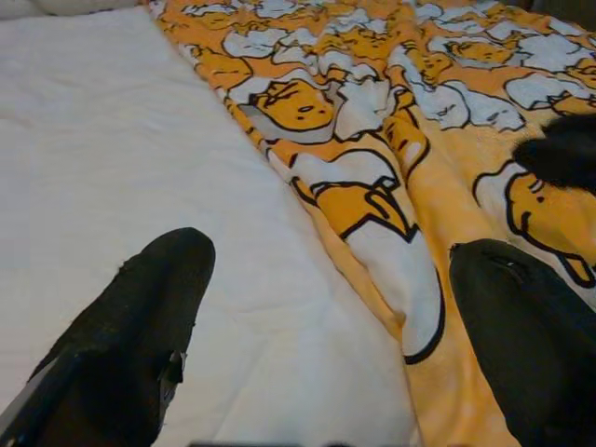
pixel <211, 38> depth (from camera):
766 millimetres
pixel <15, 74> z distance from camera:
642 millimetres
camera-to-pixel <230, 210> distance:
384 millimetres
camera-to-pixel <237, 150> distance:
467 millimetres
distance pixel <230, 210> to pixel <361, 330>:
177 millimetres
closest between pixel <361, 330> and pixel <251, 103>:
Pixel <361, 330>
